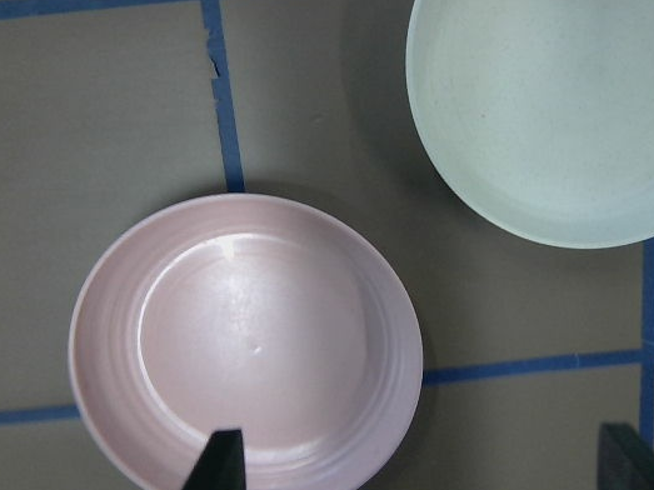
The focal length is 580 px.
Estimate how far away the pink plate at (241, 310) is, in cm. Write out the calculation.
Real span ~ 20.1 cm
Edges: (73, 315), (418, 394)
Apparent span = sqrt((418 - 73)**2 + (394 - 315)**2) = 354 px
Distance = focal length * real span / apparent span = 580 * 20.1 / 354 = 32.9 cm
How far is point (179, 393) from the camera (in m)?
0.359
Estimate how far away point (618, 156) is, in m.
0.328
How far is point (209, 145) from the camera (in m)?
0.329
